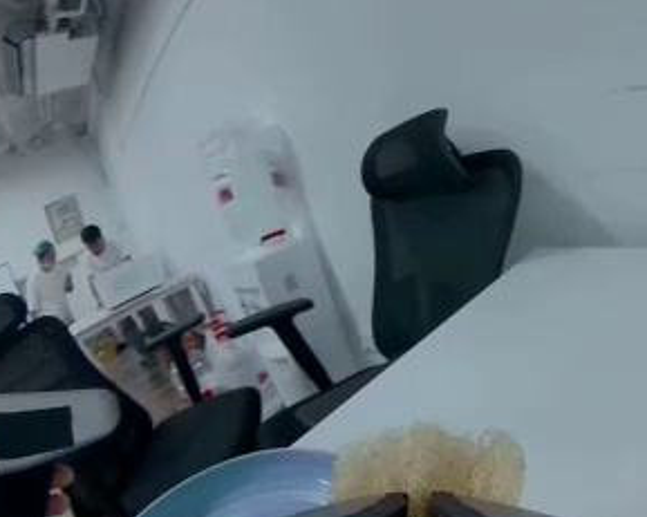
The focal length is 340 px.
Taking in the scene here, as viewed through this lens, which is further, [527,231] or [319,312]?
[319,312]

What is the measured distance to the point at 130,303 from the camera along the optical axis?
2542 millimetres

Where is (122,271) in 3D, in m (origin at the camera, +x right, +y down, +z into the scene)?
(-1.573, 0.054, 2.630)

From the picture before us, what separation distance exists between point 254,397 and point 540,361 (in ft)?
3.228

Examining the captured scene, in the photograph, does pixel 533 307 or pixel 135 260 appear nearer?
pixel 533 307

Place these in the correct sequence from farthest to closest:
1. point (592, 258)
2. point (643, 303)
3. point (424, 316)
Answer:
point (424, 316), point (592, 258), point (643, 303)

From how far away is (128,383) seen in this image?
123.64 inches

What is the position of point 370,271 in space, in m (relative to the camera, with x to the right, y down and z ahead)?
(0.164, 0.045, 1.206)

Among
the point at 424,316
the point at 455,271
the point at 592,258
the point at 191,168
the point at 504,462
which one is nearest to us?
the point at 504,462

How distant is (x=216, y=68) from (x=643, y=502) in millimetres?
1926

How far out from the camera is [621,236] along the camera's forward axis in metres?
0.535

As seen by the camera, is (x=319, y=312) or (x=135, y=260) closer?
(x=319, y=312)

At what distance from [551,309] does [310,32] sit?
3.673 feet

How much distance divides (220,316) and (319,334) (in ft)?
2.977

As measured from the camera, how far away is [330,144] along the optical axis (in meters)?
1.161

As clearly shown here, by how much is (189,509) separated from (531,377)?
32.5cm

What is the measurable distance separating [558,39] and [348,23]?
0.603 meters

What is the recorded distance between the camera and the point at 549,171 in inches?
25.01

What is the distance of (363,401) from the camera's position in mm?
327

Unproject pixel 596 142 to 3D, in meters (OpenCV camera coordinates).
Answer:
(0.520, -0.265, 0.540)

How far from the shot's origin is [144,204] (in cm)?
341.2

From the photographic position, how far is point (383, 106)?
94.1cm

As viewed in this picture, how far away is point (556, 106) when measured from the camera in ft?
1.925
